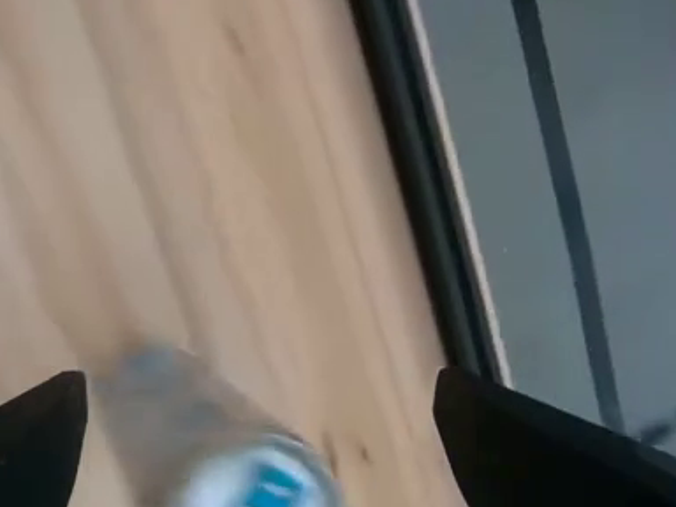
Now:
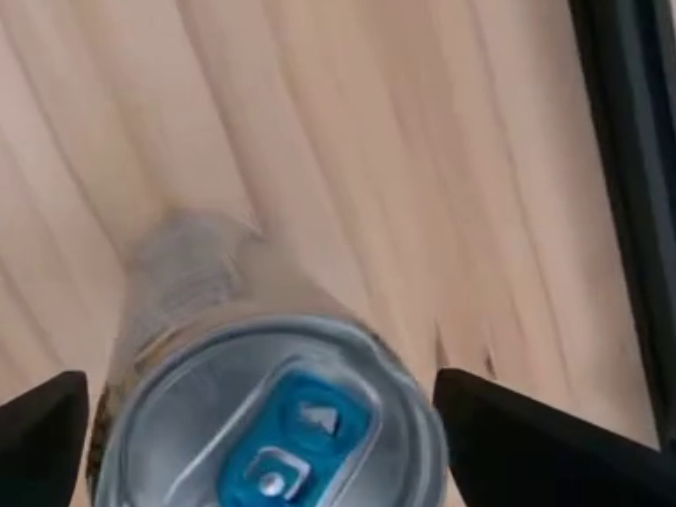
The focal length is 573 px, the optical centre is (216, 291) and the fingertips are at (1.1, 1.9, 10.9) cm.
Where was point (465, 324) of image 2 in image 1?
[345, 418]
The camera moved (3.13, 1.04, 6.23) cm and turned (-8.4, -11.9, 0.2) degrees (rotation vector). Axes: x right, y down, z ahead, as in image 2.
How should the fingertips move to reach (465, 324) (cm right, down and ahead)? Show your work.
In image 1: (345, 418)
Lens distortion: small
Without the rotation = (345, 418) rotated by (8.4, 11.9, -0.2) degrees = (474, 337)
Shift in y = 337 − 324 = 13 px
Pixels from centre = 337 − 291 = 46 px
Depth = (focal length × move down − pixels from centre × move ahead) ÷ shift = (573 × 1.04 − 46 × 6.23) ÷ 13 = (595.92 − 286.58) ÷ 13 = 309.34 ÷ 13 = 23.8 cm
Right of the camera = (x − centre x) × depth ÷ focal length = (465 − 216) × 23.8 ÷ 573 = 10.3 cm
Down from the camera = (y − centre y) × depth ÷ focal length = (324 − 291) × 23.8 ÷ 573 = 1.4 cm
Offset = (right, down, depth) − fingertips = (10.3, 1.4, 23.8) − (1.1, 1.9, 10.9) = (9.2, -0.5, 12.9) cm
Between the fingers? no
